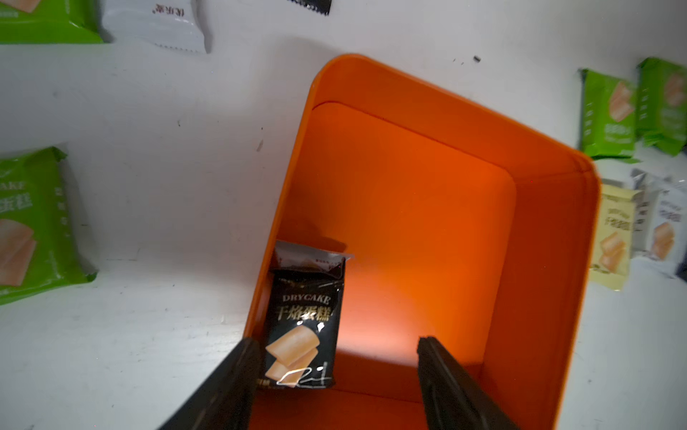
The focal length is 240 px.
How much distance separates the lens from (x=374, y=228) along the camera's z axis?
0.177m

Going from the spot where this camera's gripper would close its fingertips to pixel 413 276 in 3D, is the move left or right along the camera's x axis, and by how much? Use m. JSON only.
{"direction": "right", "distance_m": 0.055}

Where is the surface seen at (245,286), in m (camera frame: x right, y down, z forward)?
(-0.063, 0.047, 0.161)

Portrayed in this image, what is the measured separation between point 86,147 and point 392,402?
0.254 meters

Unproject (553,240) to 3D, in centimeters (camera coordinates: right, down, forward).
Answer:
(14.7, 1.9, 16.5)

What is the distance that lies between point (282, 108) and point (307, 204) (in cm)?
6.4

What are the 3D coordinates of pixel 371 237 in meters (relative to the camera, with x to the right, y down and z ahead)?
(0.023, 0.019, 0.176)

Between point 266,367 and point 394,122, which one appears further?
point 394,122

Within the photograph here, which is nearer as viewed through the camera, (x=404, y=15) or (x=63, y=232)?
(x=63, y=232)

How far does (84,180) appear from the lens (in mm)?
143

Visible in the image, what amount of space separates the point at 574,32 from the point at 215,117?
0.315 meters

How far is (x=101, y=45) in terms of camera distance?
145 millimetres

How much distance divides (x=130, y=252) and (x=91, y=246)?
2.1 centimetres

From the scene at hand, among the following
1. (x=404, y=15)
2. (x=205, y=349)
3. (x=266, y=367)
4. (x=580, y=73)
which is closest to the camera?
(x=266, y=367)

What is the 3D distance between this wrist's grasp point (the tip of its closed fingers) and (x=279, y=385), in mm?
65

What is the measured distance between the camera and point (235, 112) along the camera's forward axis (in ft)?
0.524

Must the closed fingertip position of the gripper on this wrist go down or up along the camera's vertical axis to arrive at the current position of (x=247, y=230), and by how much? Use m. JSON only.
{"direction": "up", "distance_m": 0.038}

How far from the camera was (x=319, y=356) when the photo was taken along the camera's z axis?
0.452ft

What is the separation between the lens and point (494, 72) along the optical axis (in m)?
0.201

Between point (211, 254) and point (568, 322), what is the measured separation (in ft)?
0.736

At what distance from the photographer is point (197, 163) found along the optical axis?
155mm

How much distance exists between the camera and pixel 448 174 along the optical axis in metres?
0.189

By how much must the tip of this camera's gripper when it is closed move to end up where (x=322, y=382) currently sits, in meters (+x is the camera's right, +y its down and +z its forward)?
(-0.010, 0.043, 0.044)

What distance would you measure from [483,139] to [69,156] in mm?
257

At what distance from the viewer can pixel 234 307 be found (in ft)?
0.523

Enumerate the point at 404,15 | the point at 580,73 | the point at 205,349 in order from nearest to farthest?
1. the point at 205,349
2. the point at 404,15
3. the point at 580,73
